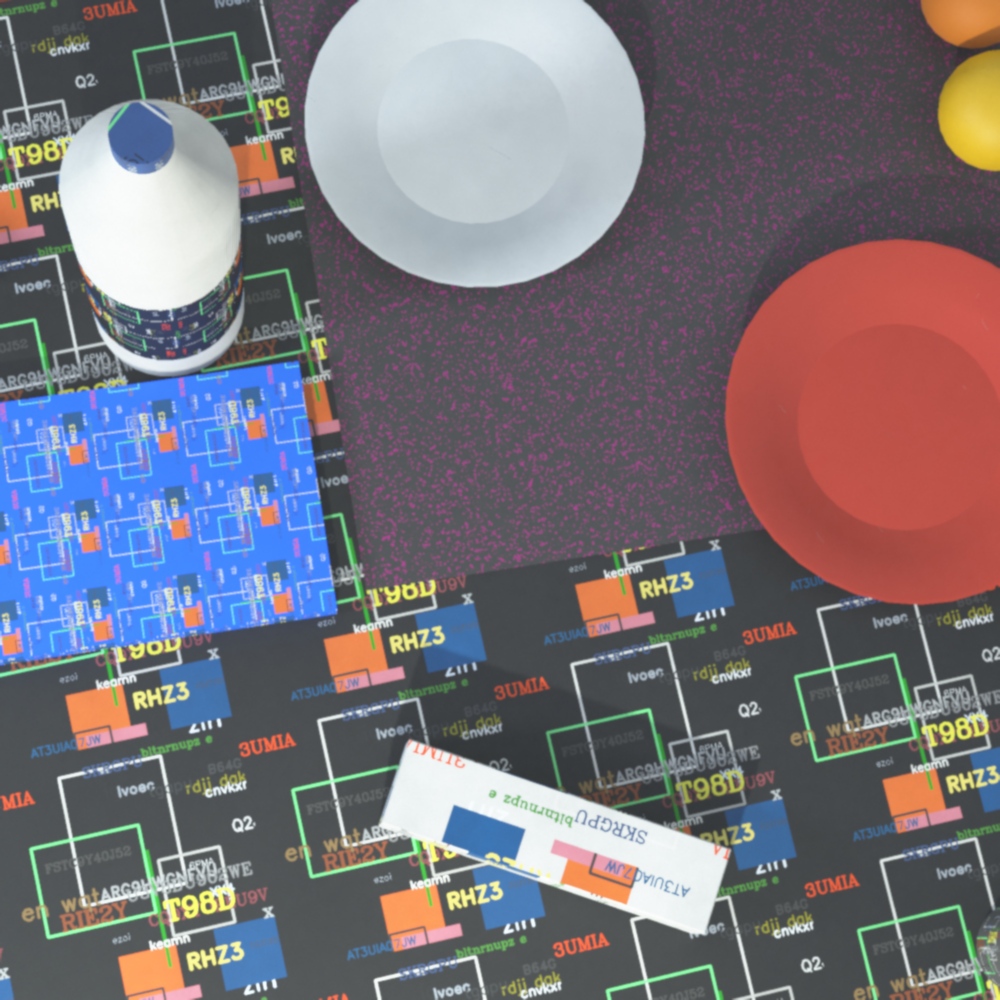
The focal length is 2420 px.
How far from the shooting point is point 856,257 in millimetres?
1446

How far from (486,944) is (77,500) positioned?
0.34 m

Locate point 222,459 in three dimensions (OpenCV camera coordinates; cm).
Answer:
(-16.0, -2.3, 139.8)

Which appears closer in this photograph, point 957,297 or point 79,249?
point 79,249

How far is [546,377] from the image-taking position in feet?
4.72

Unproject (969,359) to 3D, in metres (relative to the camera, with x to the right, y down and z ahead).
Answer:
(0.283, -0.085, 1.460)

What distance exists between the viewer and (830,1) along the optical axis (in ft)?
4.91

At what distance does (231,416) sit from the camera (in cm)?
140.2

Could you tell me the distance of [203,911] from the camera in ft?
4.48

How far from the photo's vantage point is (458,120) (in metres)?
1.46

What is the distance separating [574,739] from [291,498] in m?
0.21

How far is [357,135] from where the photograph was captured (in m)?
1.44

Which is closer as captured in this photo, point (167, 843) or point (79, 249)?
point (79, 249)

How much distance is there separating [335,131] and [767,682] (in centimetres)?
41.4

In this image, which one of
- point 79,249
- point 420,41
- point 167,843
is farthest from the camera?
point 420,41

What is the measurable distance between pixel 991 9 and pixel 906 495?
294 mm

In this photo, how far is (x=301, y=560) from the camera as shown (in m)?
1.39

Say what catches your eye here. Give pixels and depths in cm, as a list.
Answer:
- bottle (157, 234): 117.2 cm
- box (555, 837): 135.2 cm
